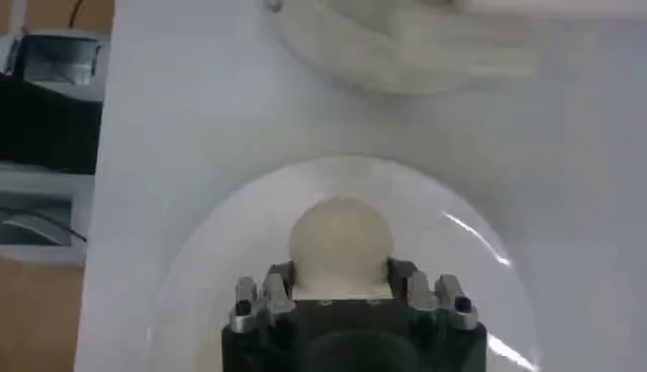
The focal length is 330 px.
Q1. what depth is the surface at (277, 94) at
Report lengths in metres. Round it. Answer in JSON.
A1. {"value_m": 0.30}

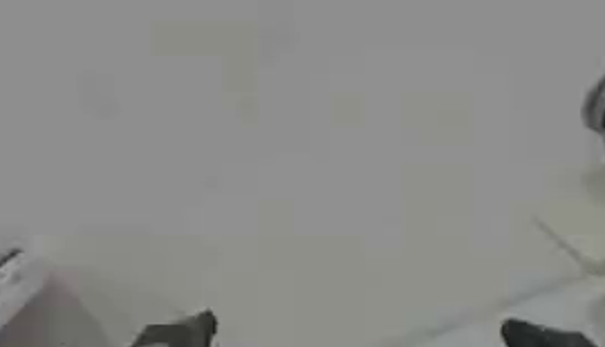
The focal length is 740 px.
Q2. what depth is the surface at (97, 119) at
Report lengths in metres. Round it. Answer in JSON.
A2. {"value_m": 0.69}

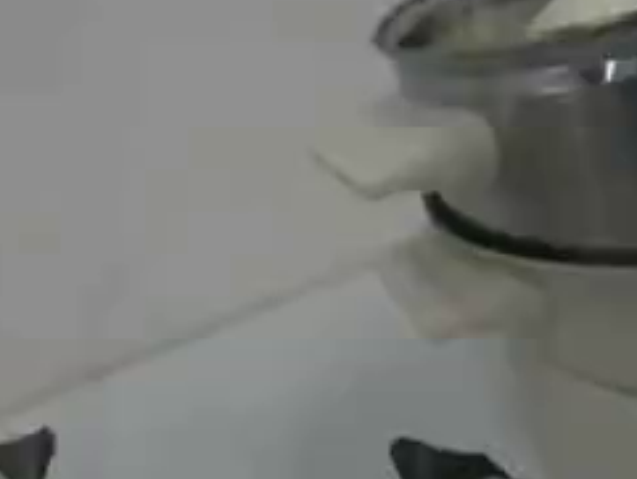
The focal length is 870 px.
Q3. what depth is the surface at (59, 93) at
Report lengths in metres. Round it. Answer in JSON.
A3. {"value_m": 0.65}

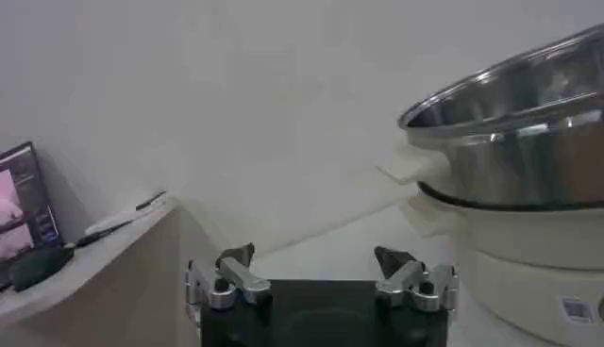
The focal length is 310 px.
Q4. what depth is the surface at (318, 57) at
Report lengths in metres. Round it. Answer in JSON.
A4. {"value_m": 0.62}

